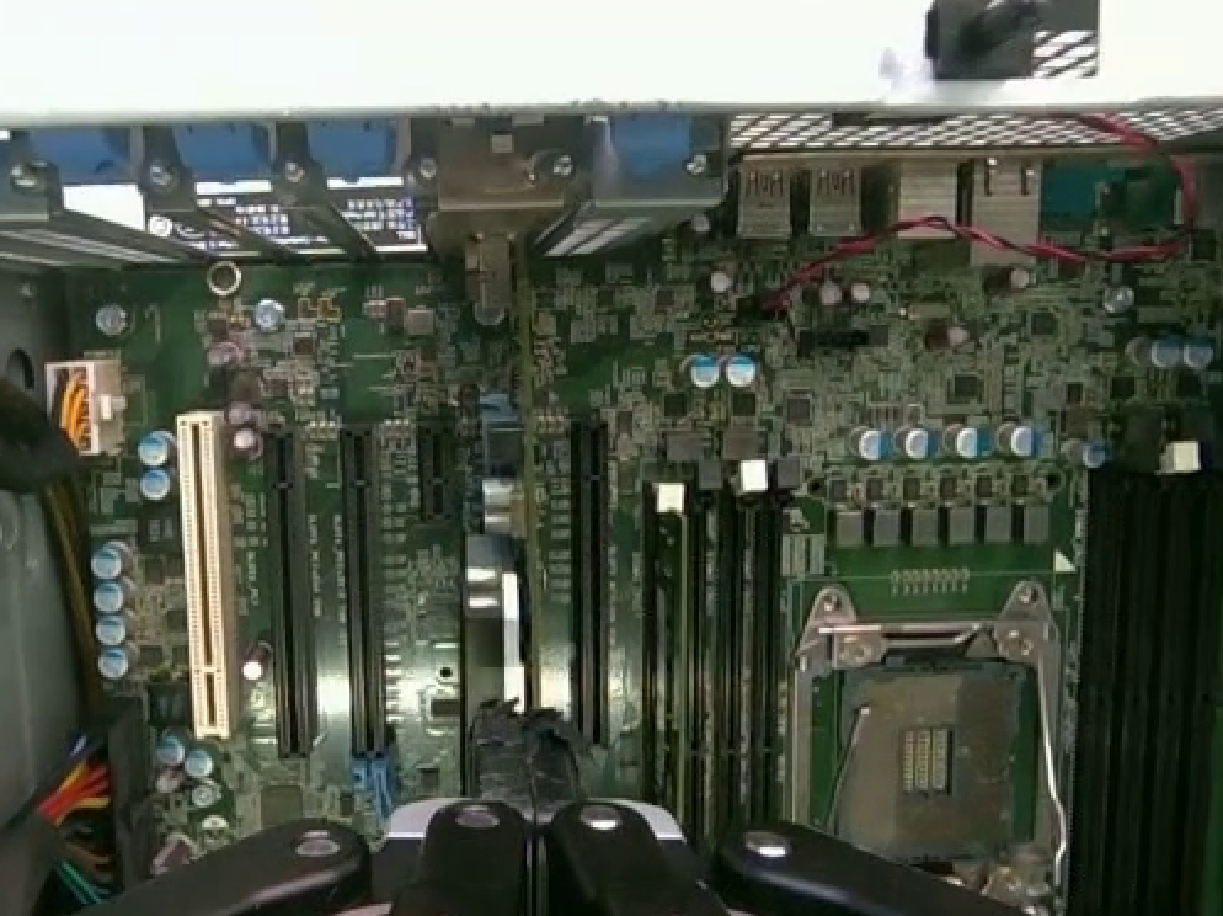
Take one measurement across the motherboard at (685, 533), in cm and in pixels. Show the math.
Actual span ≈ 28.8 cm
Endpoints: (89, 513), (1131, 549)
Apparent span = √((1131 − 89)² + (549 − 513)²) = 1043 px
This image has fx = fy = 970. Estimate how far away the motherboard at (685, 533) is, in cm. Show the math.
Depth = focal length × actual span ÷ apparent span = 970 × 28.8 ÷ 1043 = 26.8 cm
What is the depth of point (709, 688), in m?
0.269
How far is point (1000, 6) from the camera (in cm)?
10.5
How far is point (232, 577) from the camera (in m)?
0.262
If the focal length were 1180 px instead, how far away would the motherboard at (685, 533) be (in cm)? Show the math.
Depth = focal length × actual span ÷ apparent span = 1180 × 28.8 ÷ 1043 = 32.6 cm
